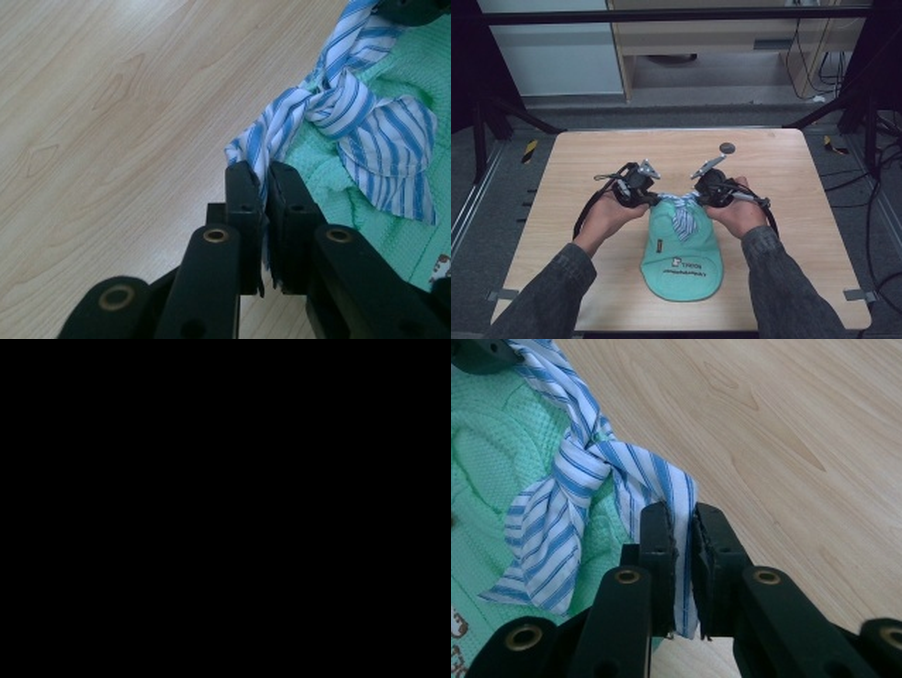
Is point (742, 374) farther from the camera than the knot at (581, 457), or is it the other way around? point (742, 374)
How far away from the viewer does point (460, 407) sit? It's roughly 10cm from the lens.
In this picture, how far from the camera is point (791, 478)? The camera is 24cm from point (791, 478).
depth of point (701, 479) Its depth is about 23cm.
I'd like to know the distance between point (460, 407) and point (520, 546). Somewhere around 5cm.
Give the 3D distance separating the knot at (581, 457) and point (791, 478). ~19cm
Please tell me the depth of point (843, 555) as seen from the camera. I'd estimate 23cm.
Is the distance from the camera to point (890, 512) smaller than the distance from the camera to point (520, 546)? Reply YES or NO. NO
